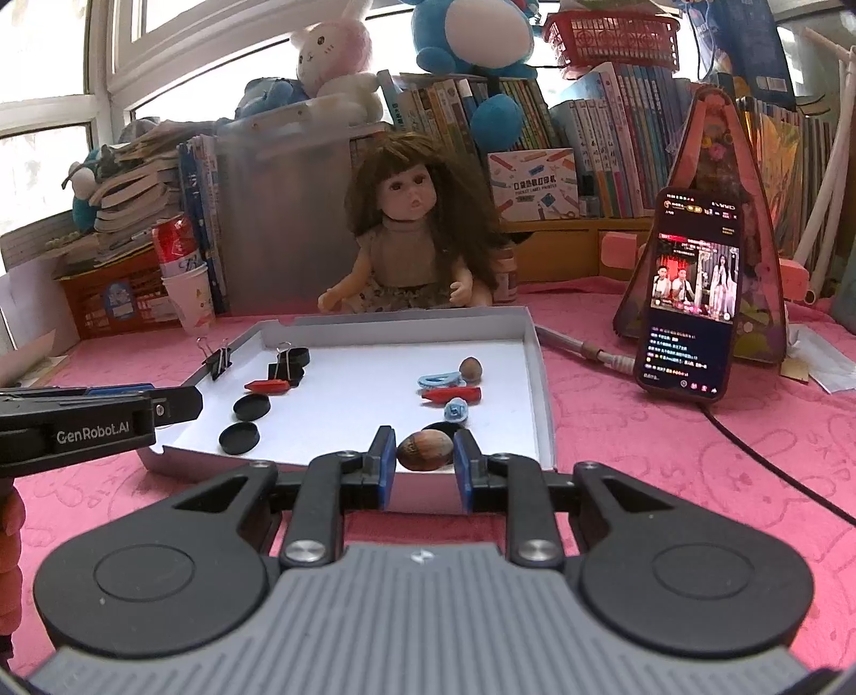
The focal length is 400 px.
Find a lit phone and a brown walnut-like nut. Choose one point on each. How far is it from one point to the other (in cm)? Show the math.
Lit phone: at (690, 299), depth: about 25.9 cm
Brown walnut-like nut: at (425, 451), depth: about 14.4 cm
Offset in the image plane: about 21.9 cm
Depth offset = 25.9 - 14.4 = 11.5 cm
Total distance = sqrt(offset in the image plane^2 + depth offset^2) = sqrt(21.9^2 + 11.5^2) = 24.7 cm
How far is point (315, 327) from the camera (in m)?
0.43
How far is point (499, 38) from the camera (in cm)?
46.1
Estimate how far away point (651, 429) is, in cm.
24.5
